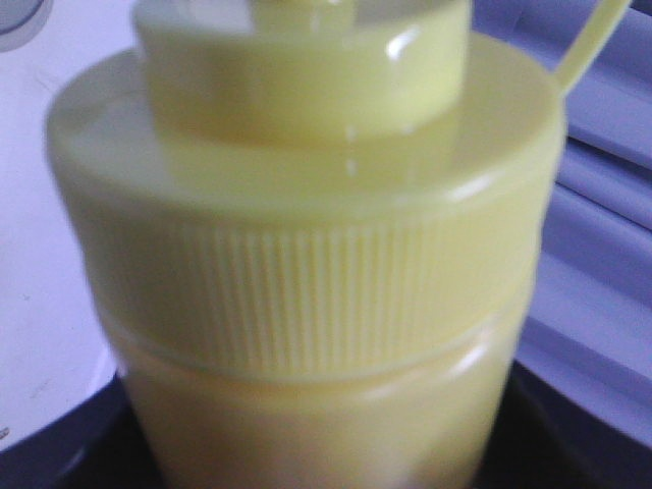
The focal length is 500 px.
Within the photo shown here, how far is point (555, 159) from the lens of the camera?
0.211 feet

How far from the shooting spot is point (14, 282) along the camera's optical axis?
0.26 metres

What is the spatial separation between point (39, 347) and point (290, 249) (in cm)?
31.2

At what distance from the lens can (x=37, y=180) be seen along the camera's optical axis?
0.24 metres

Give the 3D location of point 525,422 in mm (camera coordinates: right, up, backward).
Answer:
(19, -18, -48)

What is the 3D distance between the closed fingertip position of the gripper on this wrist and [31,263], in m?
0.21

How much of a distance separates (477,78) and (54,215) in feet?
0.81

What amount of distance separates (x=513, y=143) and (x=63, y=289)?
29.2cm

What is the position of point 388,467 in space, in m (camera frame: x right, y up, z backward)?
(0.006, -0.021, -0.046)

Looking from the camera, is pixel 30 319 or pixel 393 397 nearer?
pixel 393 397

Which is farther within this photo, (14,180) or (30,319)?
(30,319)

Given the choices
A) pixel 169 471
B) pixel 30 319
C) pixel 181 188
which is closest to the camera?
pixel 181 188

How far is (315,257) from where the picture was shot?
0.118 ft

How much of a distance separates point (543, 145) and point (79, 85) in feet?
0.19

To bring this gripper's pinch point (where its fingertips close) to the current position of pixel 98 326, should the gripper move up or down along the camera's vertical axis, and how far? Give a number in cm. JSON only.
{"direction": "down", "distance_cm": 3.0}

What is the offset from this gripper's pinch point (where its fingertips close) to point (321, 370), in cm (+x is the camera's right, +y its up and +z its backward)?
(-0.3, 2.1, 7.8)

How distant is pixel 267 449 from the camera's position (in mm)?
41

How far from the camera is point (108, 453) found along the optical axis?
0.173ft

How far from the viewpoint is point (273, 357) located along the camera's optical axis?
0.04 metres

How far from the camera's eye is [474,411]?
4.6 cm

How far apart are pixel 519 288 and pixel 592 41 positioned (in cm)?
19.0

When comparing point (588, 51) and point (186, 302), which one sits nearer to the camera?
point (186, 302)

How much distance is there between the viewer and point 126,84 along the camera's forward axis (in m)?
0.06

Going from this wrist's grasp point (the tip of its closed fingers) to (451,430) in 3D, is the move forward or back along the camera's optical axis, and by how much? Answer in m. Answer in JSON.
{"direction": "back", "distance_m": 0.071}

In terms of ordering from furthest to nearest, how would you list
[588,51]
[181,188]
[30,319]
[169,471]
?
[30,319], [588,51], [169,471], [181,188]

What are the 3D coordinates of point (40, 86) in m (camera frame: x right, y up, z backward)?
(-0.122, 0.063, -0.218)
